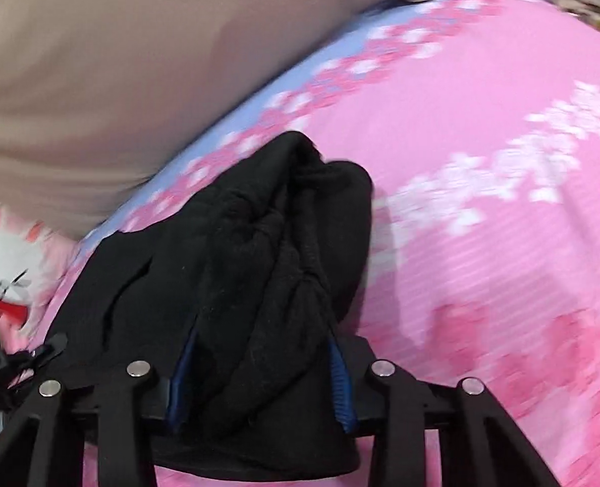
(1) Give me the range from the camera to the point seen at (x=6, y=269). (Unit: inches)
Solution: around 24.0 inches
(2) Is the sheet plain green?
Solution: No, it's pink with flowers.
(3) The surface at (x=388, y=286) — depth in inches?
Solution: around 7.1 inches
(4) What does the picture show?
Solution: A black gripper is at a crumpled black cloth lying on a pink flowered sheet, beside a beige cushion-like object.
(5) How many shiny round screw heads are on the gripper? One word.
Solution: Four
(6) depth from camera for the surface at (x=507, y=299)
(Unit: inches)
Solution: around 5.2 inches
(7) The surface at (x=296, y=441) closer than 9 inches to the lens?
Solution: yes
